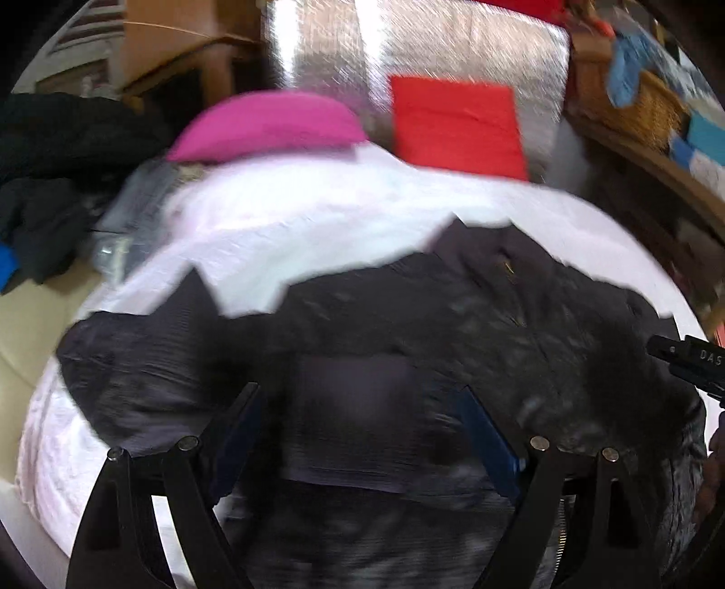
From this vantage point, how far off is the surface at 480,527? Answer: Around 123 mm.
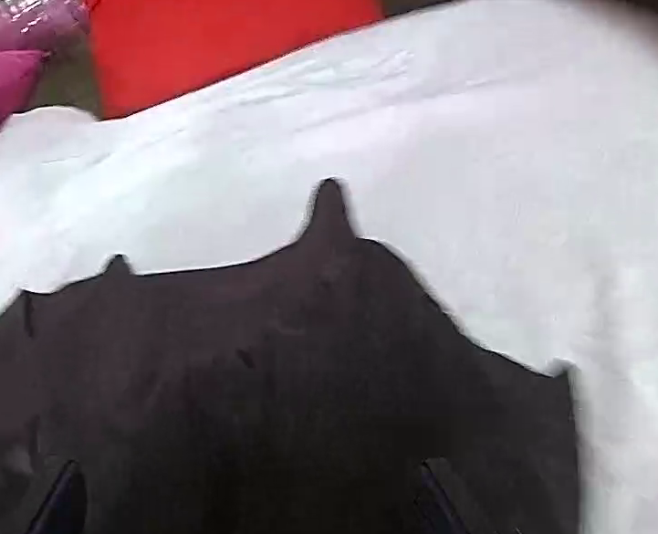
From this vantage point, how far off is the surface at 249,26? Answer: Around 668 mm.
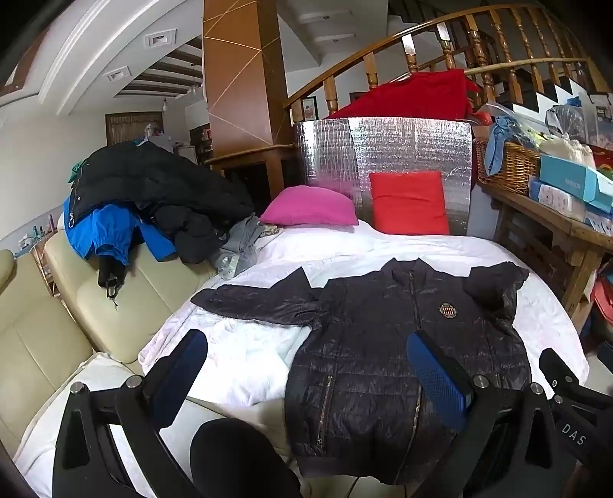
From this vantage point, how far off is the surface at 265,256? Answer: Around 971 mm.
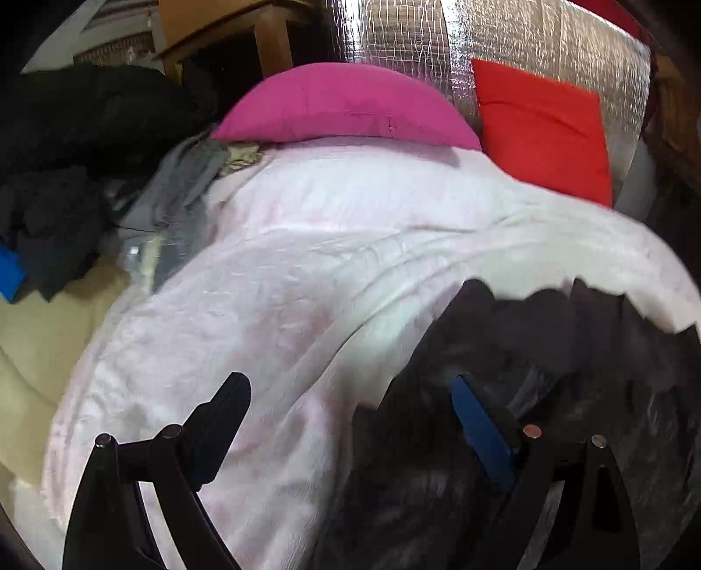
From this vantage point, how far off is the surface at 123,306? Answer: Around 322 mm.
